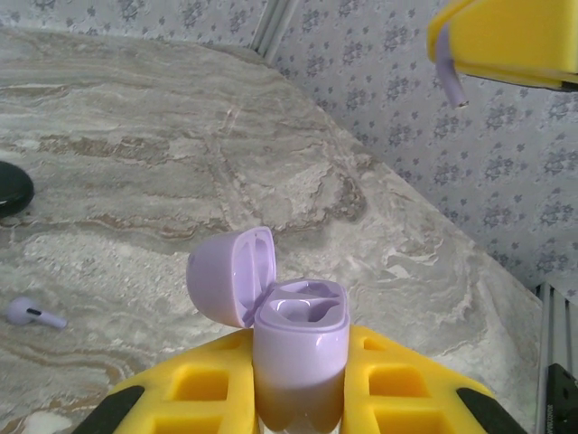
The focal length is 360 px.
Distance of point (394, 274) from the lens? Roughly 16.8 inches.
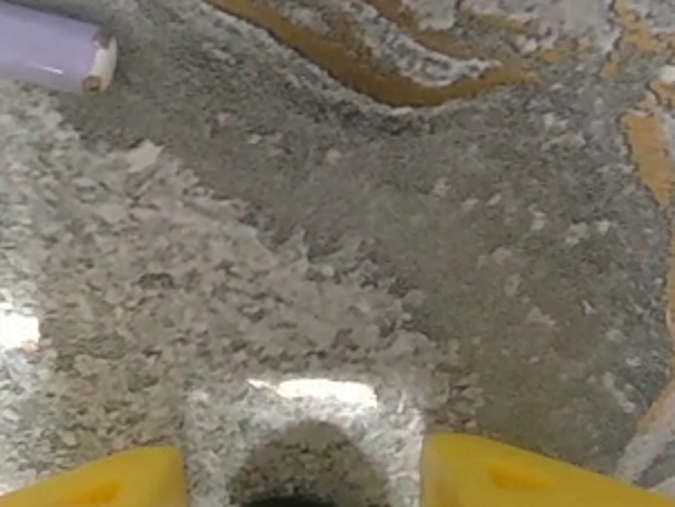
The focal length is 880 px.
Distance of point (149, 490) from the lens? Roughly 3.2 inches.
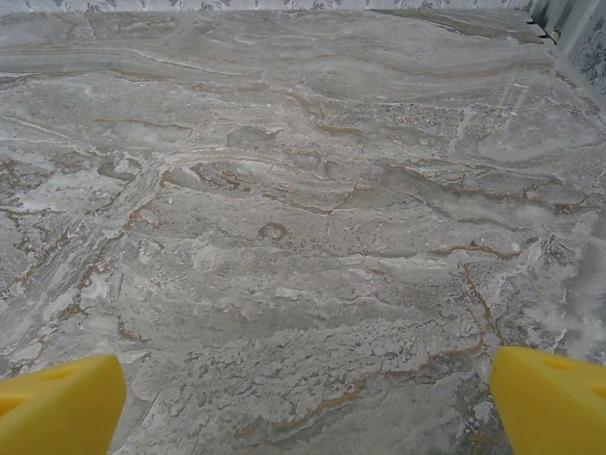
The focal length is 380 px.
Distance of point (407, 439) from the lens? Roughly 5.4 inches.
